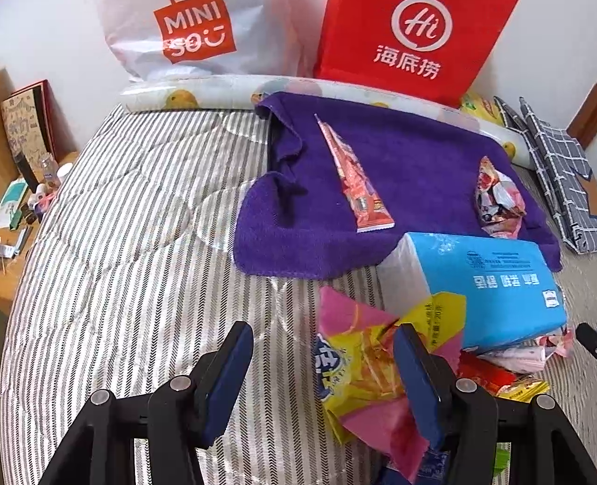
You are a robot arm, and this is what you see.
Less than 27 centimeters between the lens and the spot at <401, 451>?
Yes.
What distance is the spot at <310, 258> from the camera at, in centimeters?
19.9 centimeters.
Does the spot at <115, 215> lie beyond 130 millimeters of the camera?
Yes.
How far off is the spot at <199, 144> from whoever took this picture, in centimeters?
28.9 centimeters.
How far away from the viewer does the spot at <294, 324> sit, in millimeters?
194 millimeters.
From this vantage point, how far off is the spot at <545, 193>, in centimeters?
34.5 centimeters.
